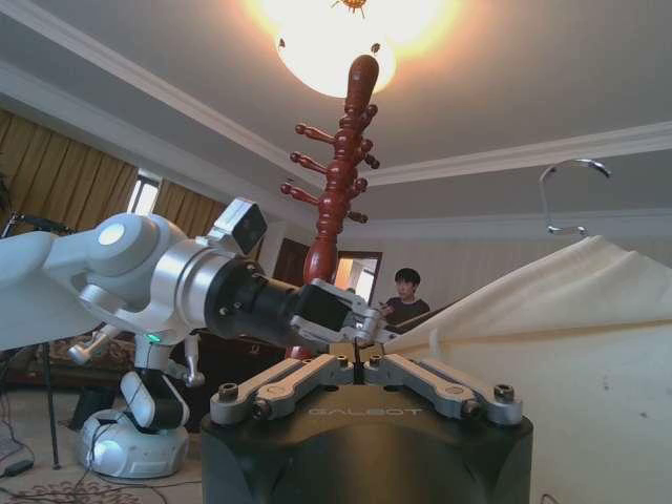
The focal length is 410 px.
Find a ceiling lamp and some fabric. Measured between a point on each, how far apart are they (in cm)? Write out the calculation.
Ceiling lamp: pixel (322, 36), depth ≈ 177.0 cm
Fabric: pixel (61, 181), depth ≈ 434.7 cm
Gap across the image ≈ 284.9 cm
Depth gap = 434.7 − 177.0 = 257.7 cm
Straight-line distance = √(gap across the image² + depth gap²) = √(284.9² + 257.7²) = 384.2 cm
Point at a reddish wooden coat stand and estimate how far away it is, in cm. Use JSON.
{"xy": [343, 186], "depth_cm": 108.7}
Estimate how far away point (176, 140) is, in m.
4.203
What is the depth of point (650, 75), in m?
2.053
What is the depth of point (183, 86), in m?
3.375
